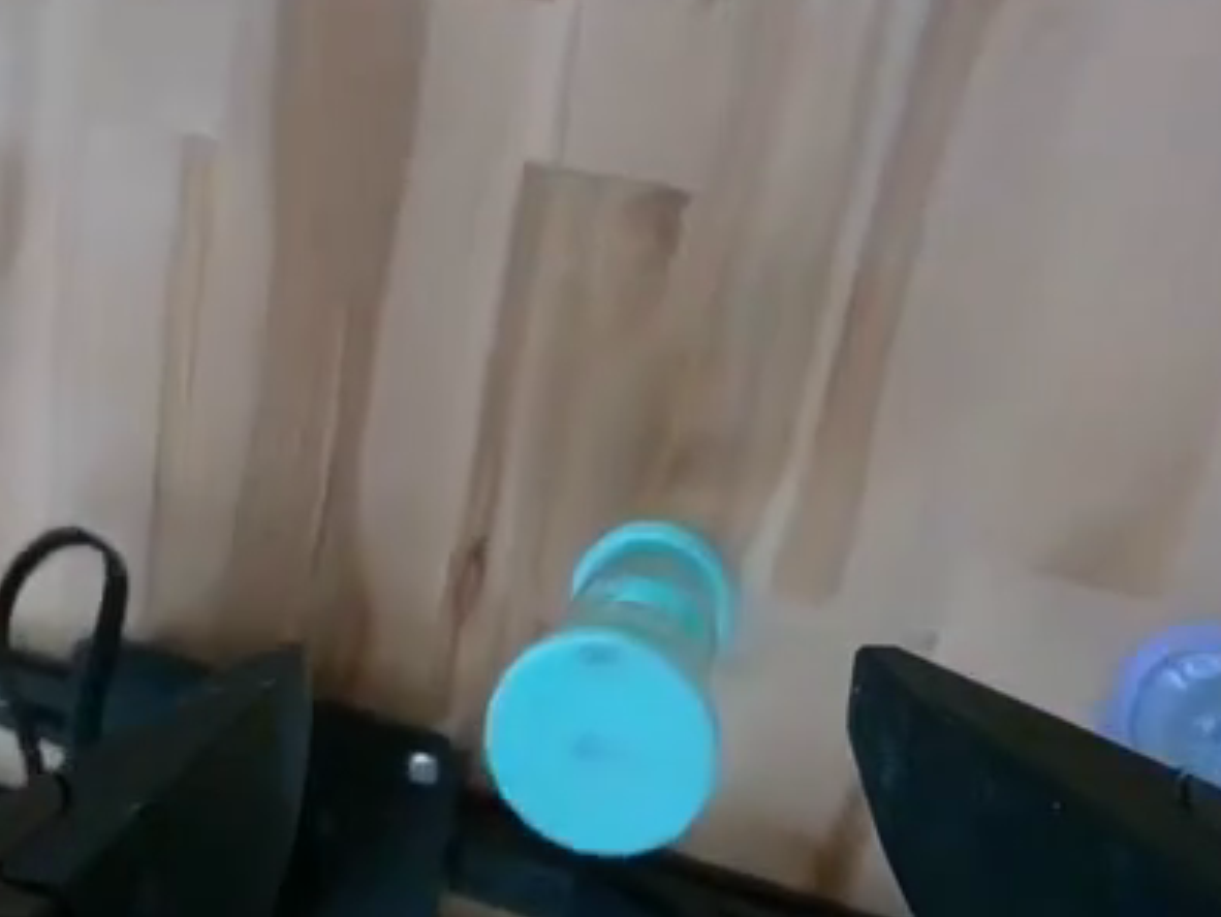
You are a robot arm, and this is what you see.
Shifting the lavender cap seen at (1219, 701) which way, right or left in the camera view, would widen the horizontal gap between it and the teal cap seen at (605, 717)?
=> right
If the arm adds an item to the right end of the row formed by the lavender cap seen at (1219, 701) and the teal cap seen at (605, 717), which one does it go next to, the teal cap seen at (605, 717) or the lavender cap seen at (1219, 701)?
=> the lavender cap
